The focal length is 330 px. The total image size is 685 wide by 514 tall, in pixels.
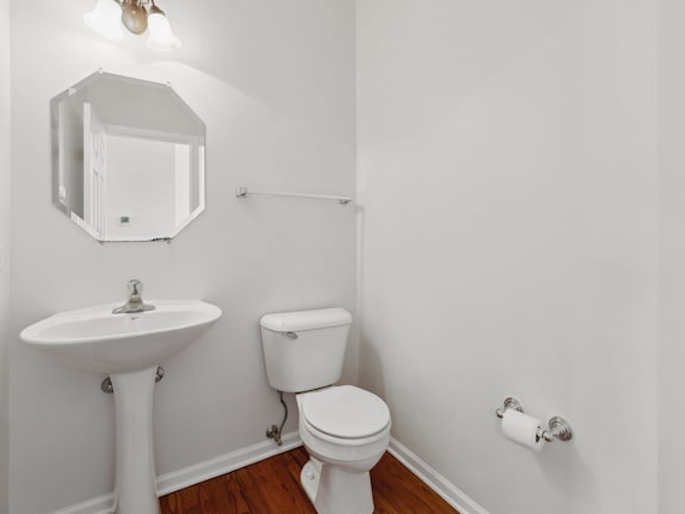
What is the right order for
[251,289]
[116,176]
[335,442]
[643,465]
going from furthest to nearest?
1. [251,289]
2. [116,176]
3. [335,442]
4. [643,465]

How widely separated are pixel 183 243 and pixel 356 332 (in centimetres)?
105

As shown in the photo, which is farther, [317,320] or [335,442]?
[317,320]

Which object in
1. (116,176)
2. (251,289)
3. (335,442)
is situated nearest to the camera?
(335,442)

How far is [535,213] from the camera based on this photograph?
3.51 feet

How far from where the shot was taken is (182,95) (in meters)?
1.48

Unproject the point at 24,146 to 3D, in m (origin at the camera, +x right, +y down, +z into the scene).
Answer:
(-1.14, -0.40, 1.23)

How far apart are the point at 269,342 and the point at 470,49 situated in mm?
1508

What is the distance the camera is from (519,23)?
1096 millimetres

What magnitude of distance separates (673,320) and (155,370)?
1.57 meters

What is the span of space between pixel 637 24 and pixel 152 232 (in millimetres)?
1735

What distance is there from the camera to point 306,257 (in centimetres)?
179

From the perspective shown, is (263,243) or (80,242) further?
(263,243)

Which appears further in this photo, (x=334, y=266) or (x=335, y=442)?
(x=334, y=266)

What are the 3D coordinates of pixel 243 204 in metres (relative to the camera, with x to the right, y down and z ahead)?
(-0.47, -0.25, 1.61)

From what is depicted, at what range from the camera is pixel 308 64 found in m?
1.78

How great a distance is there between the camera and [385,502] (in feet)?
4.56

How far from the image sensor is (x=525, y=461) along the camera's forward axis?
43.7 inches

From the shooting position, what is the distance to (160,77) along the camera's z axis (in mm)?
1439

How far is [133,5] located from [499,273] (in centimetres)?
172

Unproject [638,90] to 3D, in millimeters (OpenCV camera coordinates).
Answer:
(752, -422, 819)

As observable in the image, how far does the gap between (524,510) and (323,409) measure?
0.77 metres

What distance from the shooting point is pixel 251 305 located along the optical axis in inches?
64.7
